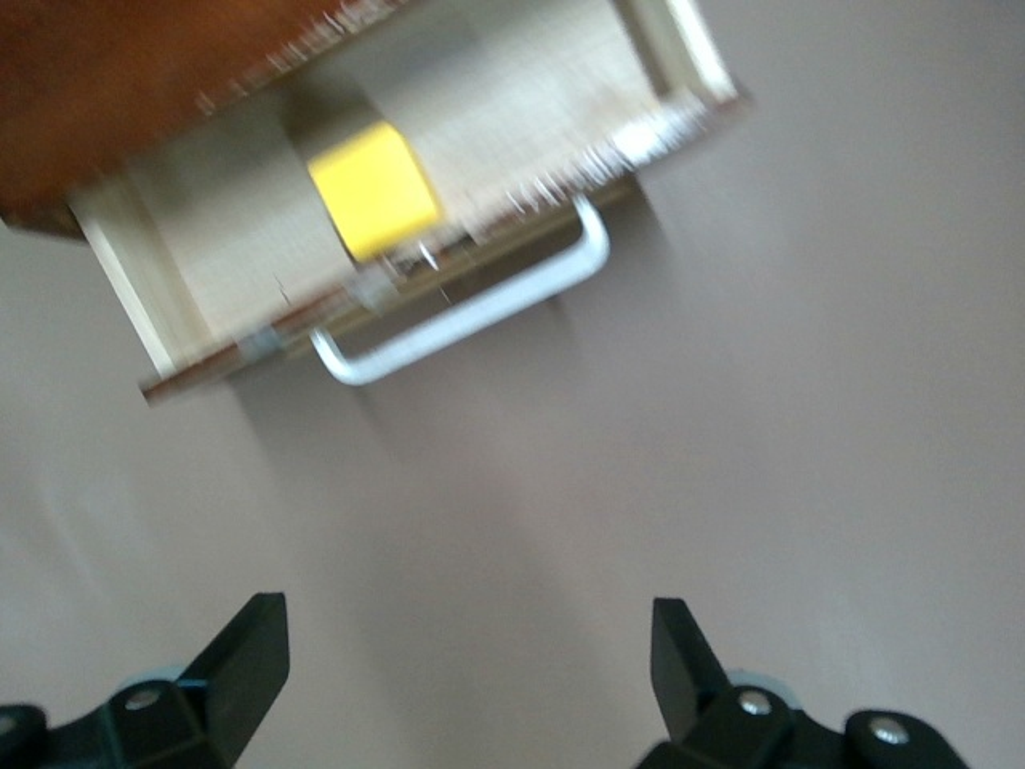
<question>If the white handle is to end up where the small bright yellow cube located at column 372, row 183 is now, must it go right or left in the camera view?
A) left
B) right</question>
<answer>A</answer>
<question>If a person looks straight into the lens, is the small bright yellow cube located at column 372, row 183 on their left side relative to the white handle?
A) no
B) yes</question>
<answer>A</answer>
